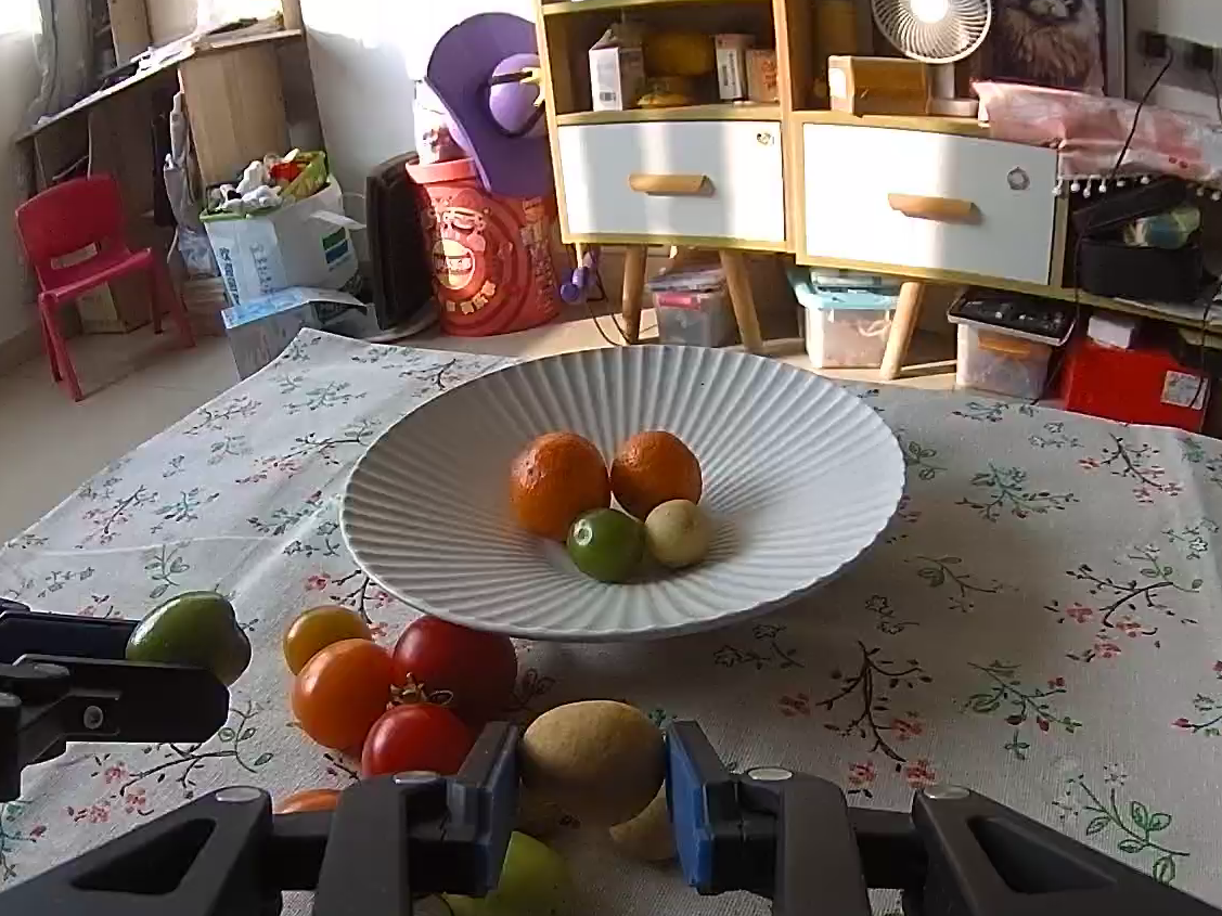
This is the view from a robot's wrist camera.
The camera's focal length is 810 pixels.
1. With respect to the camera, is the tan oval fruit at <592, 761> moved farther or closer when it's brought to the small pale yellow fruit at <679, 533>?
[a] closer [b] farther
[b]
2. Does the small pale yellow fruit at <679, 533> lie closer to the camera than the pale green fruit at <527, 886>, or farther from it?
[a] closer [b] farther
[b]
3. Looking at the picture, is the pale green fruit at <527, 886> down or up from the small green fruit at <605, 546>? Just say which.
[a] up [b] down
[b]
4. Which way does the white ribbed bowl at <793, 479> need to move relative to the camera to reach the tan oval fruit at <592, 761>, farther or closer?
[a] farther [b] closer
[b]
